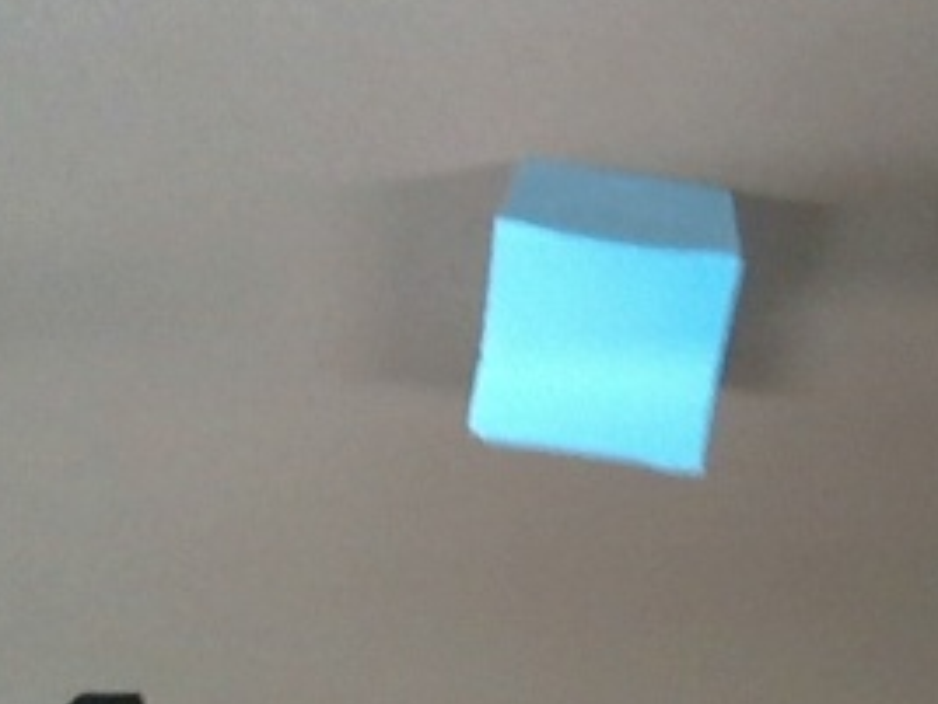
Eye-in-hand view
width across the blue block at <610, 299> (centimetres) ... 6
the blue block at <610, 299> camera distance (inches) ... 13
